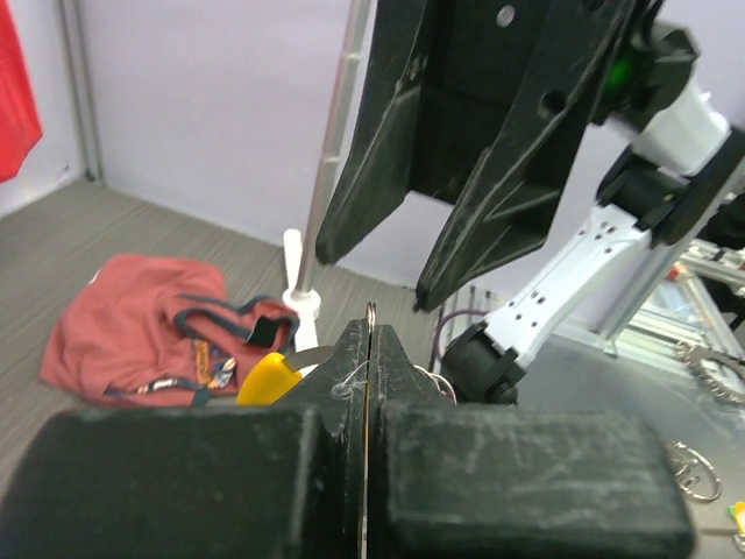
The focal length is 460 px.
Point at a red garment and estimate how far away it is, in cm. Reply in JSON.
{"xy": [130, 332], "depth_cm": 54.6}
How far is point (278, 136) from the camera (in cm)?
75.8
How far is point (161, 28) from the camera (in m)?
0.708
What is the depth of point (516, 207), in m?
0.170
